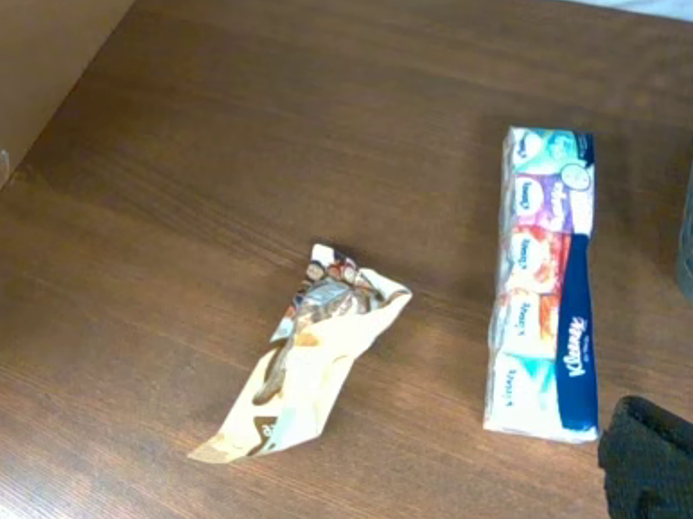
Input: Reading the scene left to right like a line of text, which comes first, the colourful tissue pack located at (544, 374) or the small beige packet located at (349, 302)?
Output: the small beige packet
Input: As a shutter curtain closes across the frame starting from the right, which is hidden last, the small beige packet located at (349, 302) or the colourful tissue pack located at (544, 374)?
Output: the small beige packet
